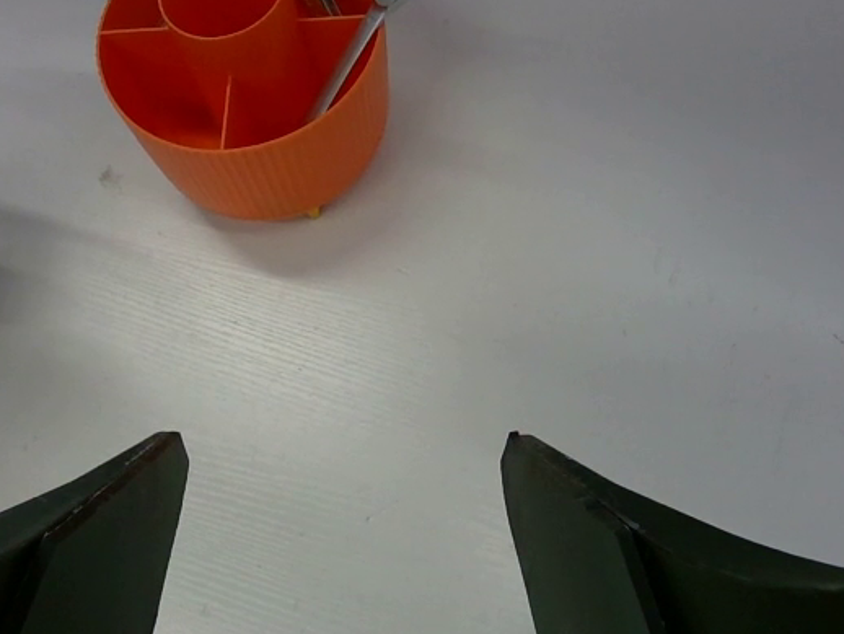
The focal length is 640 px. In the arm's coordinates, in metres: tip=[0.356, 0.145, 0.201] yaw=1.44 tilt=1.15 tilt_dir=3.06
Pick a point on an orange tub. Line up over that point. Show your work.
Orange tub: pixel (240, 92)
Where the gripper would land: (388, 505)
Gap right in the image ≈ -0.063 m
Gap up in the image ≈ 0.196 m
Image right, in the arm's axes = (cos(yaw), sin(yaw)) = (cos(1.44), sin(1.44)) = (0.130, 0.991)
Image up, in the arm's axes = (-sin(yaw), cos(yaw)) = (-0.991, 0.130)
Move = gap right * image right + gap up * image up = -0.063 * (0.130, 0.991) + 0.196 * (-0.991, 0.130) = (-0.202, -0.037) m
Target = tip + move = (0.356, 0.145) + (-0.202, -0.037) = (0.154, 0.108) m
Length of the move = sqrt((-0.202)^2 + (-0.037)^2) = 0.205 m
Lined up already (within 0.02 m)? 0.205 >= 0.02, so no
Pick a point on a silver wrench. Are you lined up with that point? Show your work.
Silver wrench: pixel (354, 51)
Where the gripper would land: (388, 505)
Gap right in the image ≈ -0.006 m
Gap up in the image ≈ 0.212 m
Image right, in the arm's axes = (cos(yaw), sin(yaw)) = (cos(1.44), sin(1.44)) = (0.130, 0.991)
Image up, in the arm's axes = (-sin(yaw), cos(yaw)) = (-0.991, 0.130)
Move = gap right * image right + gap up * image up = -0.006 * (0.130, 0.991) + 0.212 * (-0.991, 0.130) = (-0.211, 0.022) m
Target = tip + move = (0.356, 0.145) + (-0.211, 0.022) = (0.145, 0.167) m
Length of the move = sqrt((-0.211)^2 + 0.022^2) = 0.212 m
Lined up (within 0.02 m)? 0.212 >= 0.02, so no
